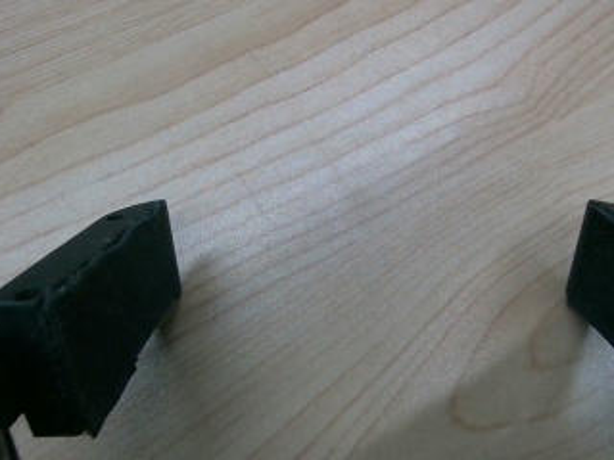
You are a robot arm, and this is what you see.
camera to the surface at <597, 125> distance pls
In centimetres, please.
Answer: 10.9 centimetres
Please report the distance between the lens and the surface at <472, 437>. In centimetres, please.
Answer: 8.2 centimetres
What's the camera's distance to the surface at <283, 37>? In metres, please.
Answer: 0.128 metres
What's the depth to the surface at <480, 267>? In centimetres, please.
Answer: 9.6 centimetres
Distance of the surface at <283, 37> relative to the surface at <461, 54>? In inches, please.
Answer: 2.1 inches
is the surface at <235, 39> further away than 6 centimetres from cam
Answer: yep
